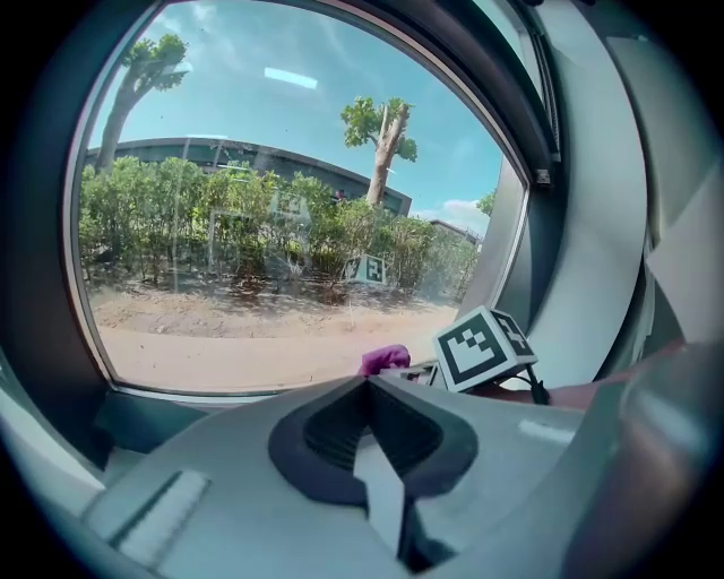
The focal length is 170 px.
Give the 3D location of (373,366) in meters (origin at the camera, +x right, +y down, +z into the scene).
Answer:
(0.015, 0.119, 0.253)

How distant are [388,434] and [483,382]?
0.099 metres

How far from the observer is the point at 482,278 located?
0.535 m

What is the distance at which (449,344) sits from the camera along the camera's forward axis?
0.161 m

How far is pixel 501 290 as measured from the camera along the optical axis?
43.4 centimetres

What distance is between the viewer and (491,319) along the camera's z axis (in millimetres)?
137

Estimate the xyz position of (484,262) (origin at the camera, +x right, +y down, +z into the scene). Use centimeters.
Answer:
(43.2, -10.2, 53.4)

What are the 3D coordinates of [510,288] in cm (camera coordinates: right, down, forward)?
(43.5, -0.7, 41.5)

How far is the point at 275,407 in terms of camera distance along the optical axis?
62 mm

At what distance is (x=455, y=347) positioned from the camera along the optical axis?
0.507 feet

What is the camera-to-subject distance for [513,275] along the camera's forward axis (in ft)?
1.341

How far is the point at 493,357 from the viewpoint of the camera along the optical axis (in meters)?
0.120

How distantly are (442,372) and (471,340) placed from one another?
4.3cm

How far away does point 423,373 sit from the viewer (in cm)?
18.9
